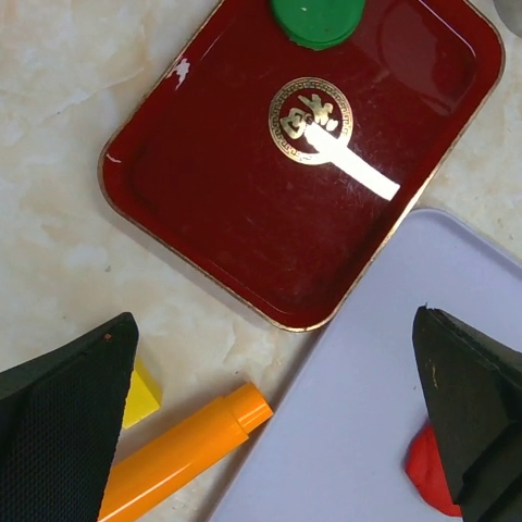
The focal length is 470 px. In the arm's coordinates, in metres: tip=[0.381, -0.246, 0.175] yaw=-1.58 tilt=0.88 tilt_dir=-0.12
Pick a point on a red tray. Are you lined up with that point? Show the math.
Red tray: at (282, 222)
Where the gripper would land if lowered straight down: (250, 293)
Gap right in the image ≈ 0.021 m
Gap up in the image ≈ 0.046 m
Image right, in the arm's axes = (cos(yaw), sin(yaw)) = (cos(-1.58), sin(-1.58)) = (-0.009, -1.000)
Image up, in the arm's axes = (-sin(yaw), cos(yaw)) = (1.000, -0.009)
Move = gap right * image right + gap up * image up = 0.021 * (-0.009, -1.000) + 0.046 * (1.000, -0.009) = (0.046, -0.021) m
Goal = tip + move = (0.381, -0.246) + (0.046, -0.021) = (0.427, -0.267) m
Length of the move = sqrt(0.046^2 + (-0.021)^2) = 0.051 m
Lined up (within 0.02 m)? 0.051 >= 0.02, so no
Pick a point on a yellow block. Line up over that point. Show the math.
Yellow block: at (144, 397)
Where the gripper would land if lowered straight down: (250, 293)
Gap right in the image ≈ -0.061 m
Gap up in the image ≈ -0.059 m
Image right, in the arm's axes = (cos(yaw), sin(yaw)) = (cos(-1.58), sin(-1.58)) = (-0.009, -1.000)
Image up, in the arm's axes = (-sin(yaw), cos(yaw)) = (1.000, -0.009)
Move = gap right * image right + gap up * image up = -0.061 * (-0.009, -1.000) + (-0.059) * (1.000, -0.009) = (-0.058, 0.062) m
Goal = tip + move = (0.381, -0.246) + (-0.058, 0.062) = (0.323, -0.184) m
Length of the move = sqrt((-0.058)^2 + 0.062^2) = 0.085 m
Lined up to begin with (within 0.02 m)? 0.085 >= 0.02, so no
